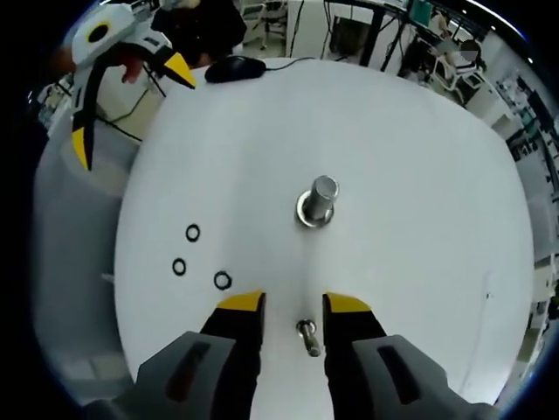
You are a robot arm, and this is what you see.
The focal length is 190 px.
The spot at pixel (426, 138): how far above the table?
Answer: approx. 0 millimetres
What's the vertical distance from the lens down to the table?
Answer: approx. 179 millimetres
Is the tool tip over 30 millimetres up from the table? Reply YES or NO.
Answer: YES
